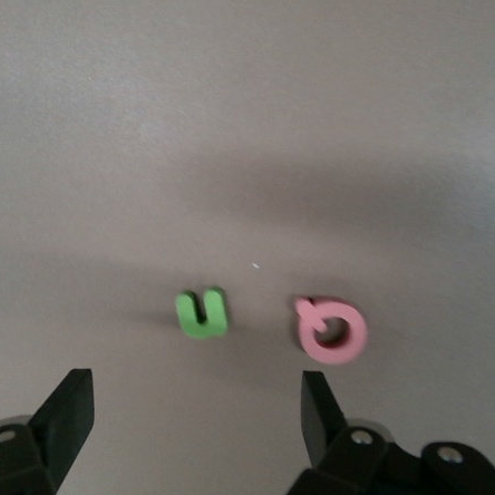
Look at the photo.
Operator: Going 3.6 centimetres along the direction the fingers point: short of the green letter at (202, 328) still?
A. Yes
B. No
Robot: A
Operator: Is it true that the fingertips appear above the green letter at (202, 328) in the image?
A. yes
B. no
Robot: B
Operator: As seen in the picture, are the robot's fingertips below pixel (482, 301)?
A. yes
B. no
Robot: A
